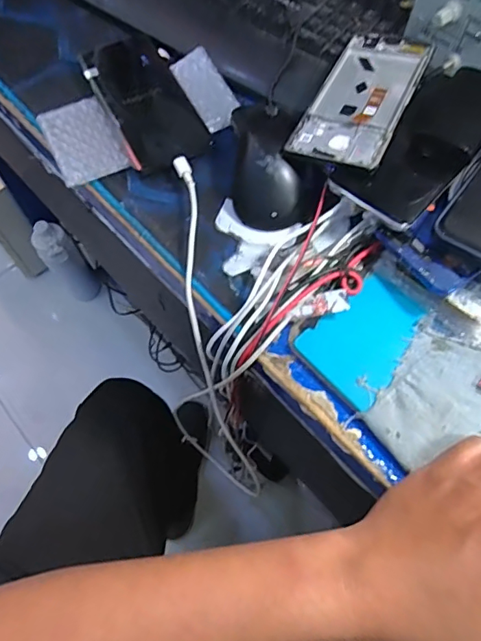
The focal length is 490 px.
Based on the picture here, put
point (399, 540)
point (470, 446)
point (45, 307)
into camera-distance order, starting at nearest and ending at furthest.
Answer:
point (399, 540) → point (470, 446) → point (45, 307)

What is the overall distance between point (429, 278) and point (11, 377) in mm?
1309

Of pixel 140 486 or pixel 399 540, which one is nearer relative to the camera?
pixel 399 540

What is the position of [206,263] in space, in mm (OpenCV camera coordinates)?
(-27, -45, 383)

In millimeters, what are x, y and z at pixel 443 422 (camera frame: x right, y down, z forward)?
(134, 67, 321)

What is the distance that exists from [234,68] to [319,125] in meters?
0.129

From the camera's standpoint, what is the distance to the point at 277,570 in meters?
0.264

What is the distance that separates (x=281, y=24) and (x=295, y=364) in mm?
337

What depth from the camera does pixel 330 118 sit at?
394 mm

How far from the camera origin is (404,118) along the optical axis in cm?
37.7

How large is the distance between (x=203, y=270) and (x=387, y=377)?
15.9cm

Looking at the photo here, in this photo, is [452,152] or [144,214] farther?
[144,214]

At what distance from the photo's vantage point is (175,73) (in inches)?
18.35

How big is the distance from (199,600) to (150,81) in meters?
0.431

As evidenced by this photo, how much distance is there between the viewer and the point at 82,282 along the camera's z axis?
1.191 m

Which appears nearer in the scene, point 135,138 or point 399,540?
point 399,540

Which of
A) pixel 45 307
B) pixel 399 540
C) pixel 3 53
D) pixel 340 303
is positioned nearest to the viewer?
pixel 399 540

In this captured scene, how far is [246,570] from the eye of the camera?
10.48 inches

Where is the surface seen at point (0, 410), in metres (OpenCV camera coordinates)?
(-0.675, 0.252, 1.366)

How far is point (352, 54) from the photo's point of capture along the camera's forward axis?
431 millimetres

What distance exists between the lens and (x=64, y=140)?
43.1 cm

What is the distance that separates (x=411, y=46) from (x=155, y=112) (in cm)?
23.3

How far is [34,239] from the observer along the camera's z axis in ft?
3.536
